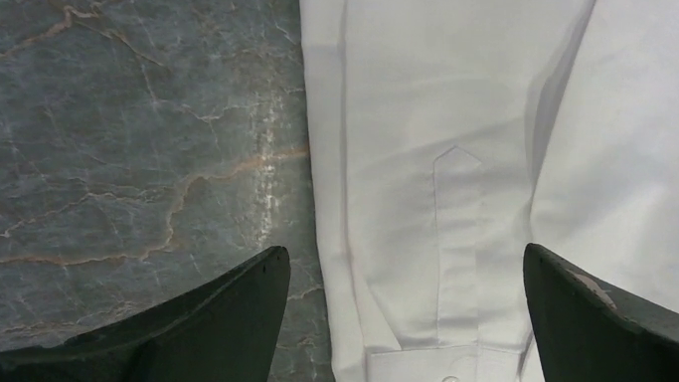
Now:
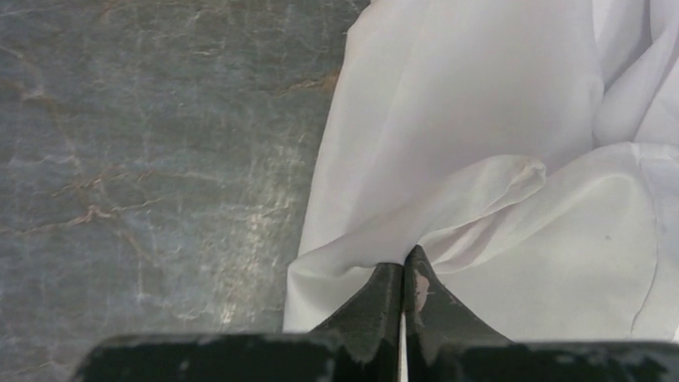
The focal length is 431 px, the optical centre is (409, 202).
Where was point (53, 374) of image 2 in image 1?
[96, 206]
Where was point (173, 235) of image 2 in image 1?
[168, 24]
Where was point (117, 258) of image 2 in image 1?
[116, 64]
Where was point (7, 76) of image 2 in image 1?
out of view
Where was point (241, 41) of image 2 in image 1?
out of view
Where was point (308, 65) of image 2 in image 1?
out of view
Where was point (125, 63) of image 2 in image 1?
out of view
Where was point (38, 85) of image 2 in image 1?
out of view
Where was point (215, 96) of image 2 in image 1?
out of view
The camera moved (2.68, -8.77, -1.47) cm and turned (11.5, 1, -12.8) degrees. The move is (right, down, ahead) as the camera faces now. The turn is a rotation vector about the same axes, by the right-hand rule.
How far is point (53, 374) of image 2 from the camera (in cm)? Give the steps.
Match in image 1: (96, 206)
Lens distortion: small
Corrected for the turn = (96, 206) rotated by (-11.5, -1, 12.8) degrees = (80, 221)
Disparity in y = 221 - 374 = -153 px
Pixels from centre = 221 - 202 = 19 px
Depth = (focal length × move down - pixels from centre × move ahead) / disparity = (431 × (-8.77) - 19 × (-1.47)) / (-153) = (-3779.87 - (-27.93)) / (-153) = -3751.94 / (-153) = 24.5 cm
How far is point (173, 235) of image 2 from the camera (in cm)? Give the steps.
Match in image 1: (168, 24)
Lens distortion: small
Corrected for the turn = (168, 24) rotated by (-11.5, -1, 12.8) degrees = (209, 71)
Disparity in y = 71 - 235 = -164 px
Pixels from centre = 71 - 202 = -131 px
Depth = (focal length × move down - pixels from centre × move ahead) / disparity = (431 × (-8.77) - (-131) × (-1.47)) / (-164) = (-3779.87 - 192.57) / (-164) = -3972.44 / (-164) = 24.2 cm
